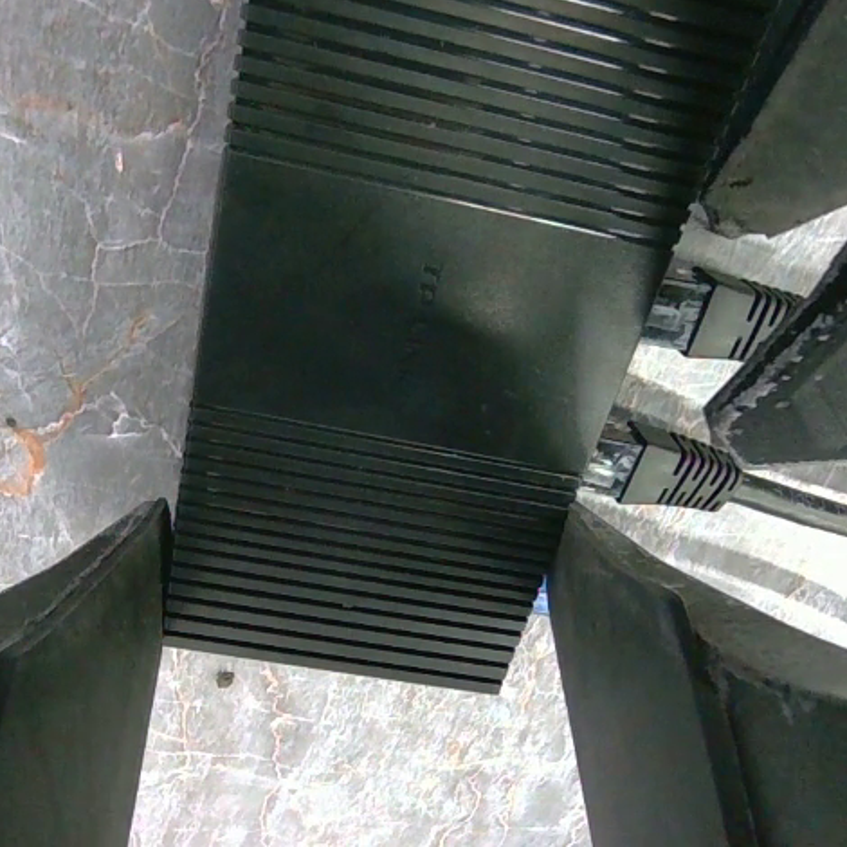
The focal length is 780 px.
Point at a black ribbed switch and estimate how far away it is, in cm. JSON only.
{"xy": [408, 345], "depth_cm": 11.7}
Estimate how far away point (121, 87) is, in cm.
12.3
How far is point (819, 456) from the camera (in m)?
0.100
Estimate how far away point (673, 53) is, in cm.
9.9
